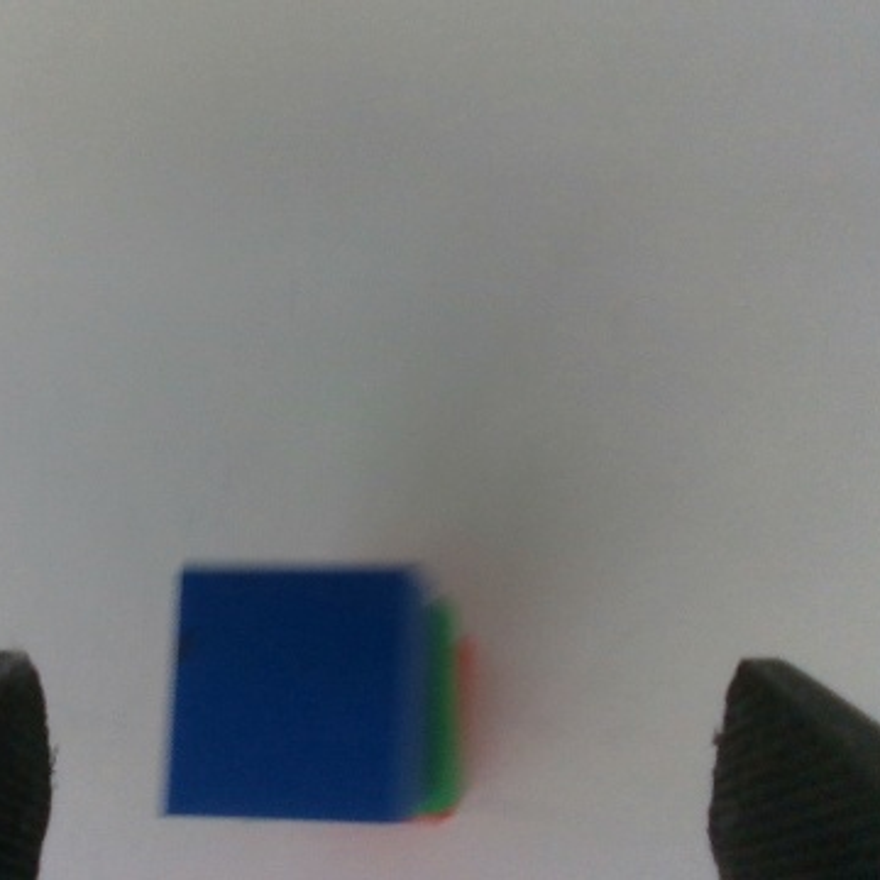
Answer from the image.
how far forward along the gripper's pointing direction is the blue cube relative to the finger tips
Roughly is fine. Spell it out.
three inches
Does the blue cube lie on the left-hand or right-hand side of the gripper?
left
